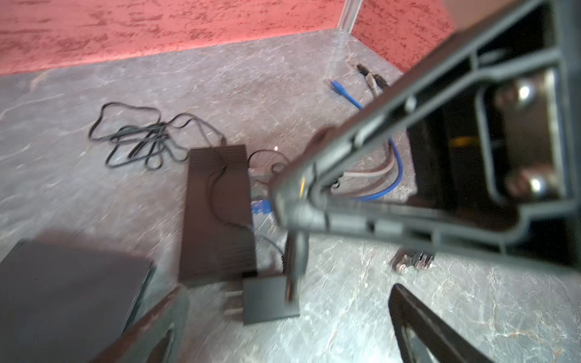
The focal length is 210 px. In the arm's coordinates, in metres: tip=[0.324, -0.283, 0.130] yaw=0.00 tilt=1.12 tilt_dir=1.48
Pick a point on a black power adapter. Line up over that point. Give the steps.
Black power adapter: pixel (270, 298)
Spot straight below the gripper: (265, 319)
Error right in the image: about 0.004 m
Error up in the image: about 0.014 m
Image right, in the arm's axes = (cos(yaw), sin(yaw)) = (cos(0.00), sin(0.00)) = (1.000, 0.000)
Image up, in the arm's axes = (-sin(yaw), cos(yaw)) = (0.000, 1.000)
Move = error right * image right + error up * image up = 0.004 * (1.000, 0.000) + 0.014 * (0.000, 1.000) = (0.004, 0.014) m
Target = tip + move = (0.324, -0.283) + (0.004, 0.014) = (0.328, -0.269) m
Distance to move = sqrt(0.004^2 + 0.014^2) = 0.015 m
Lined up already (within 0.02 m)? 0.015 < 0.02, so yes
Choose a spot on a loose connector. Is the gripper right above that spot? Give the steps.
Loose connector: pixel (412, 260)
Spot straight below the gripper: (265, 319)
Error right in the image: about 0.172 m
Error up in the image: about 0.056 m
Image right, in the arm's axes = (cos(yaw), sin(yaw)) = (cos(0.00), sin(0.00)) = (1.000, 0.000)
Image up, in the arm's axes = (-sin(yaw), cos(yaw)) = (0.000, 1.000)
Move = error right * image right + error up * image up = 0.172 * (1.000, 0.000) + 0.056 * (0.000, 1.000) = (0.172, 0.056) m
Target = tip + move = (0.324, -0.283) + (0.172, 0.056) = (0.496, -0.227) m
Distance to move = sqrt(0.172^2 + 0.056^2) = 0.181 m
Lined up (within 0.02 m)? 0.181 >= 0.02, so no
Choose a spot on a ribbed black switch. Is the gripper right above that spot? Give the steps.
Ribbed black switch: pixel (217, 214)
Spot straight below the gripper: (265, 319)
Error right in the image: about -0.053 m
Error up in the image: about 0.084 m
Image right, in the arm's axes = (cos(yaw), sin(yaw)) = (cos(0.00), sin(0.00)) = (1.000, 0.000)
Image up, in the arm's axes = (-sin(yaw), cos(yaw)) = (0.000, 1.000)
Move = error right * image right + error up * image up = -0.053 * (1.000, 0.000) + 0.084 * (0.000, 1.000) = (-0.053, 0.084) m
Target = tip + move = (0.324, -0.283) + (-0.053, 0.084) = (0.271, -0.199) m
Distance to move = sqrt((-0.053)^2 + 0.084^2) = 0.099 m
Lined up (within 0.02 m)? 0.099 >= 0.02, so no
